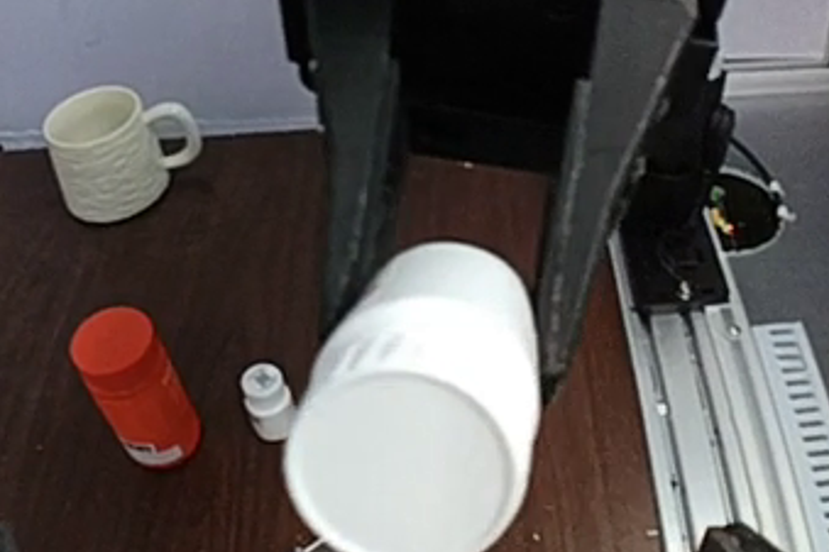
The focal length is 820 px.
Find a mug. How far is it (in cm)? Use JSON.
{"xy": [113, 167], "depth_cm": 67.9}
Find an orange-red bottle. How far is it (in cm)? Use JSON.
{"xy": [123, 365], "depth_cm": 44.2}
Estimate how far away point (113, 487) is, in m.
0.496
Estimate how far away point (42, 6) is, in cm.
79.2
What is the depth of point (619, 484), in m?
0.451
